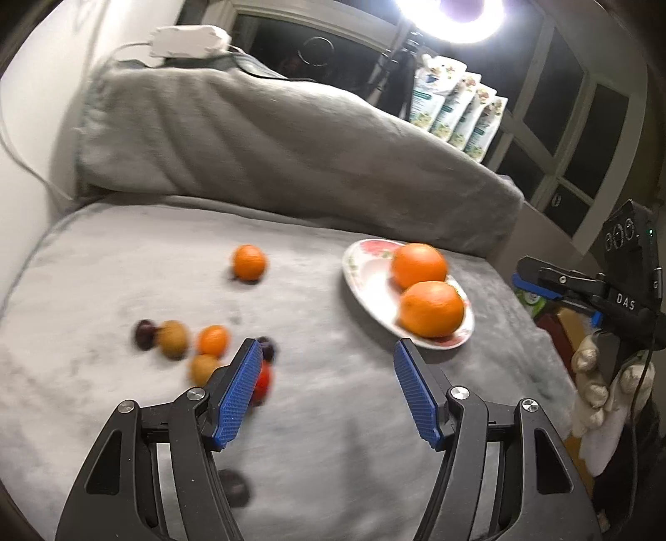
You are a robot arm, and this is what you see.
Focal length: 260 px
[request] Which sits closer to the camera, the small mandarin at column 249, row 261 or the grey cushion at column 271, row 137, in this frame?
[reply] small mandarin
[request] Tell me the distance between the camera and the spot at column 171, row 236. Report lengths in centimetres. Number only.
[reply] 25.9
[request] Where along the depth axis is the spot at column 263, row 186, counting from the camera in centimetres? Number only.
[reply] 32.5
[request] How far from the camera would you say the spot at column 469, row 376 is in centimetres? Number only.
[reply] 24.1
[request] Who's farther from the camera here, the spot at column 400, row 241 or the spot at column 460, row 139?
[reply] spot at column 460, row 139
